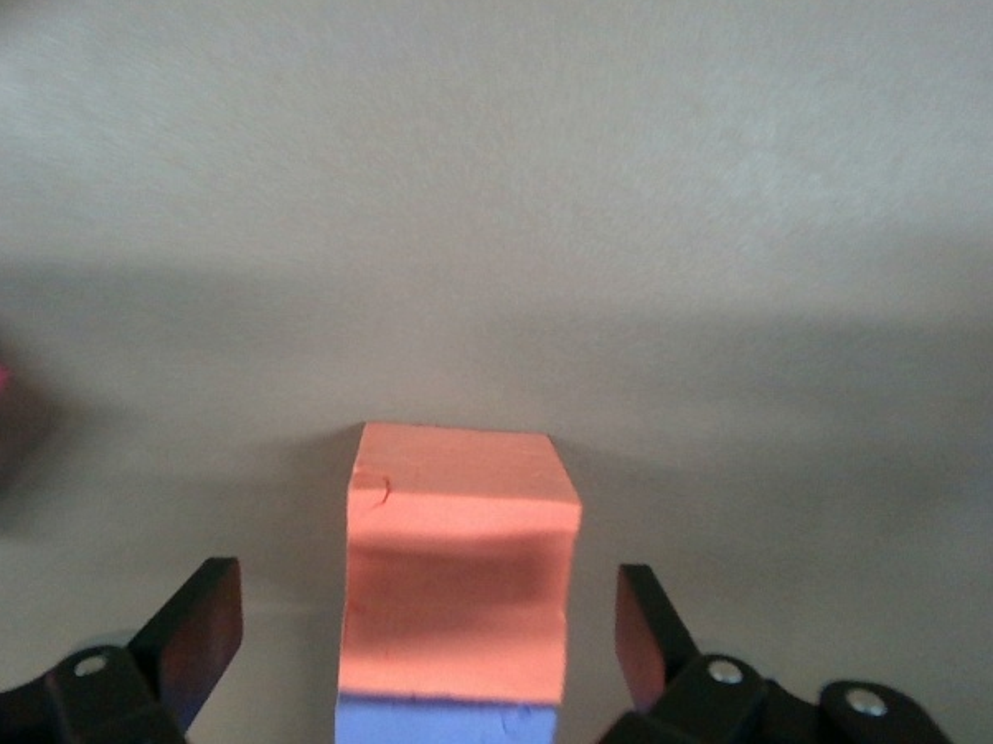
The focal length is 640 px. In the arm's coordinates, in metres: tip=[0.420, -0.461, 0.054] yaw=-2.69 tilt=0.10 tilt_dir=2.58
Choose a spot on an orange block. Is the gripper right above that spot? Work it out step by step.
Orange block: pixel (457, 553)
Spot straight below the gripper: (430, 591)
Offset right in the image ~ 0.007 m
Offset up in the image ~ 0.011 m
Image right, in the arm's axes = (cos(yaw), sin(yaw)) = (cos(-2.69), sin(-2.69)) = (-0.900, -0.436)
Image up, in the arm's axes = (-sin(yaw), cos(yaw)) = (0.436, -0.900)
Move = offset right * image right + offset up * image up = 0.007 * (-0.900, -0.436) + 0.011 * (0.436, -0.900) = (-0.002, -0.013) m
Goal = tip + move = (0.420, -0.461) + (-0.002, -0.013) = (0.418, -0.474) m
Distance to move = sqrt((-0.002)**2 + (-0.013)**2) = 0.013 m
Lined up (within 0.02 m)? 0.013 < 0.02, so yes
